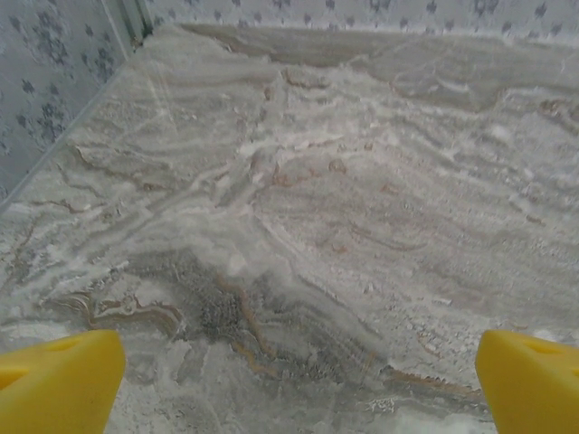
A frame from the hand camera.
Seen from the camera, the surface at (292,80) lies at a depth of 348 millimeters.
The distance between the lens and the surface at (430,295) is 206 millimeters.
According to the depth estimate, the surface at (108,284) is 218 millimeters from the camera.
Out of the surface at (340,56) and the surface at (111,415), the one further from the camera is the surface at (340,56).
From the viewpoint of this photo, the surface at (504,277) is 211 millimeters away.
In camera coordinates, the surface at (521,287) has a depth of 206 millimeters.
